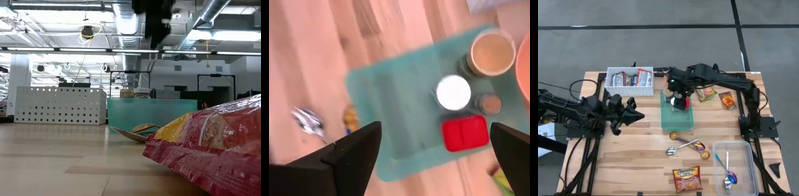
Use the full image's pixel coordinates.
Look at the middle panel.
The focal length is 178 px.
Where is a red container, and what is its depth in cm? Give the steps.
Position in the image: (465, 133)
Edge pixels: (462, 117), (468, 149)
Span in the image = sqrt((468 - 462)**2 + (149 - 117)**2) = 33 px
Real span ~ 4.7 cm
Distance from the camera = focal length * real span / span in the image = 178 * 4.7 / 33 = 25.4 cm
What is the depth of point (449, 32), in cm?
34.3
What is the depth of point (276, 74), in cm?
34.9
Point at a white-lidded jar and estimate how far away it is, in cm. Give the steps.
Position in the image: (453, 91)
Edge pixels: (453, 74), (453, 110)
Span in the image = 110 - 74 = 36 px
Real span ~ 4.7 cm
Distance from the camera = focal length * real span / span in the image = 178 * 4.7 / 36 = 23.2 cm
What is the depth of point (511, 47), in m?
0.228
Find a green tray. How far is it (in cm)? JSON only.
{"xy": [393, 109], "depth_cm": 34.6}
